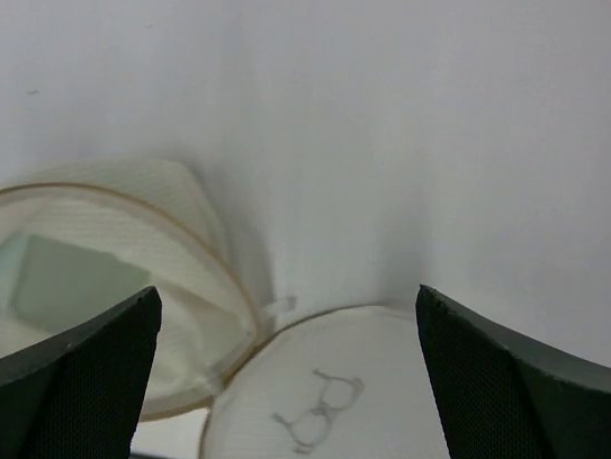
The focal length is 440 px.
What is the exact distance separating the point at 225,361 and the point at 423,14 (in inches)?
11.35

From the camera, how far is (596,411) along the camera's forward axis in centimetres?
6.3

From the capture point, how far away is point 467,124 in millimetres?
306

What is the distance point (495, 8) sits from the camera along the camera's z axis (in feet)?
1.018

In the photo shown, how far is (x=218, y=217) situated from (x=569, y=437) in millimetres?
286

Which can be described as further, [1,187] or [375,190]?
[1,187]

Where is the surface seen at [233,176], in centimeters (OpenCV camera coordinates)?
(-5.5, -4.0, 33.2)

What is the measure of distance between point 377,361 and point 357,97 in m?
0.188

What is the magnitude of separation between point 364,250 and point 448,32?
16.6cm

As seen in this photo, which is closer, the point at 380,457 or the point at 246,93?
the point at 380,457

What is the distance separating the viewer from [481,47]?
0.309 metres

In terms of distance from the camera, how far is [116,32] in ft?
1.186

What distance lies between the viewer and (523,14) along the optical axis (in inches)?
12.07

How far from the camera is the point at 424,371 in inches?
11.68

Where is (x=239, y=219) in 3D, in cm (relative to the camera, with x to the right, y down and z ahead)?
(-5.0, -0.7, 32.8)

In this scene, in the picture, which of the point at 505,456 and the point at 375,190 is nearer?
the point at 505,456

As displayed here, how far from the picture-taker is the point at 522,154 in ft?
0.980

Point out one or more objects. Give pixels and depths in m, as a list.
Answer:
- lid [328, 413]: 0.305 m
